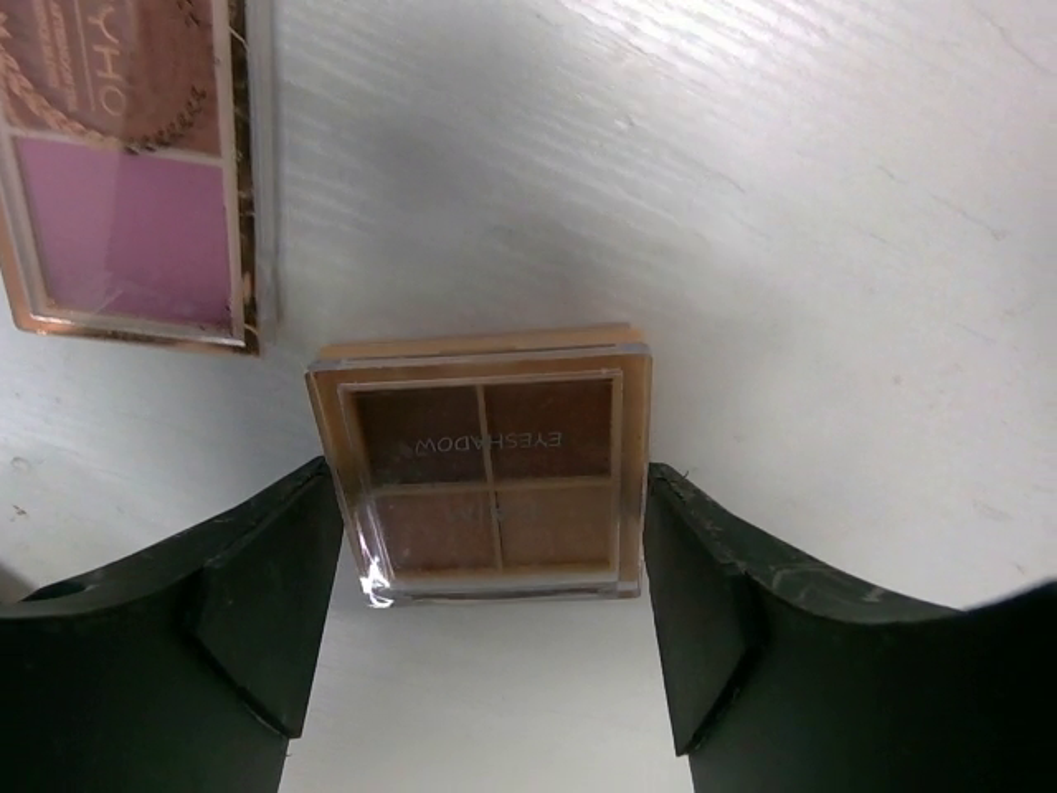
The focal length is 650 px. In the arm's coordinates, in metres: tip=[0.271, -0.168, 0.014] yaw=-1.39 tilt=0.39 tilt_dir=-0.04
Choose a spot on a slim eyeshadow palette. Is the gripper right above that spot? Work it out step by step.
Slim eyeshadow palette: at (486, 455)
Where the gripper would land: (492, 475)
Gap right in the picture: about -0.002 m
Gap up in the picture: about 0.014 m
Picture right, in the arm's axes = (cos(yaw), sin(yaw)) = (cos(-1.39), sin(-1.39)) = (0.180, -0.984)
Picture up, in the arm's axes = (-sin(yaw), cos(yaw)) = (0.984, 0.180)
Move = gap right * picture right + gap up * picture up = -0.002 * (0.180, -0.984) + 0.014 * (0.984, 0.180) = (0.013, 0.004) m
New position = tip + move = (0.271, -0.168) + (0.013, 0.004) = (0.284, -0.164) m
Distance to move = sqrt(0.013^2 + 0.004^2) = 0.014 m
Lined up (within 0.02 m)? 0.014 < 0.02, so yes
